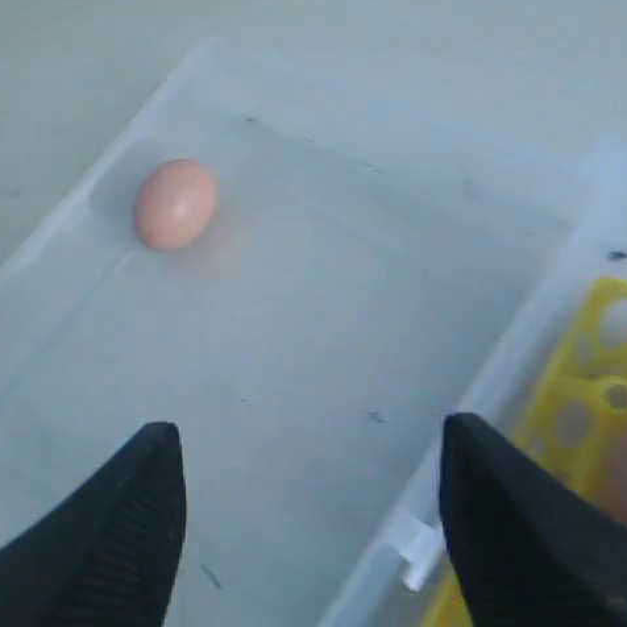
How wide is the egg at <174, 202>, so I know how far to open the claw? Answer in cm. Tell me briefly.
Approximately 4.4 centimeters.
